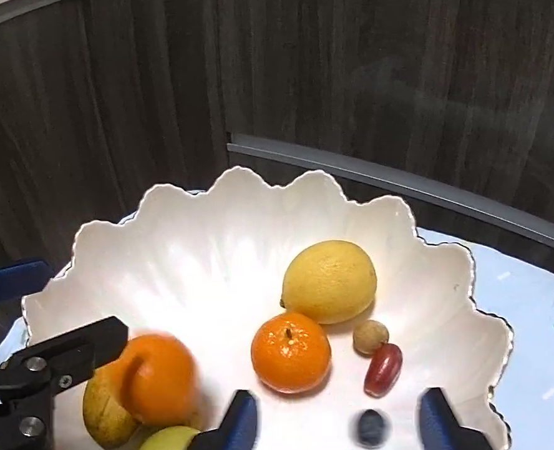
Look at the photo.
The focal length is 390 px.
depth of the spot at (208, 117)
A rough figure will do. 66cm
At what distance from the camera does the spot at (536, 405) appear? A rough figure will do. 19cm
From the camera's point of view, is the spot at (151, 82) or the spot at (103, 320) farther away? the spot at (151, 82)
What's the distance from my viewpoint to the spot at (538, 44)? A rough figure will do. 33cm
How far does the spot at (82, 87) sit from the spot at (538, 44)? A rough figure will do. 84cm
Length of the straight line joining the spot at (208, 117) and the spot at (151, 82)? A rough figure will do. 15cm
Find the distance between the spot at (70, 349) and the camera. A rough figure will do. 12cm
